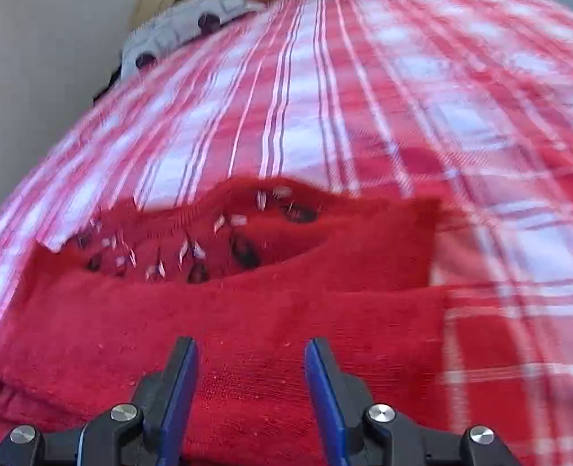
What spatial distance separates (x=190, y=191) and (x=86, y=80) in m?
2.001

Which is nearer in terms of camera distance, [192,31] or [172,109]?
[172,109]

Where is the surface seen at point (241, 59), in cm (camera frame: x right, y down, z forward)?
(-8.7, -37.2, 67.3)

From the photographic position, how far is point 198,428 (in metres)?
0.149

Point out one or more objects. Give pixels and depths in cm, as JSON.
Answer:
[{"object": "red knitted sweater", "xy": [235, 319], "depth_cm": 19.8}]

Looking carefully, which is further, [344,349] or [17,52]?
[17,52]

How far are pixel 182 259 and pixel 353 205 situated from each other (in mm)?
137

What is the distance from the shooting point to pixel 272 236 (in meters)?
0.244

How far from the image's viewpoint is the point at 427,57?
41.2 centimetres

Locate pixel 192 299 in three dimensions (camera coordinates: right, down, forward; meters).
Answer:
(-0.062, 0.044, 0.223)

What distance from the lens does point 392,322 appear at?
0.537 feet

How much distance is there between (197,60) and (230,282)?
79.6 cm

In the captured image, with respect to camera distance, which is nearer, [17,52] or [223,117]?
[223,117]

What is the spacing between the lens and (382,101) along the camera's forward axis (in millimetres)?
354

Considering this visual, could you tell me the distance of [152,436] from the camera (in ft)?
0.211

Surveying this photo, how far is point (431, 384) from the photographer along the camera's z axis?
14.7 centimetres

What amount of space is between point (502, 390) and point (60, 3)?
7.673ft

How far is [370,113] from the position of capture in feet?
1.115
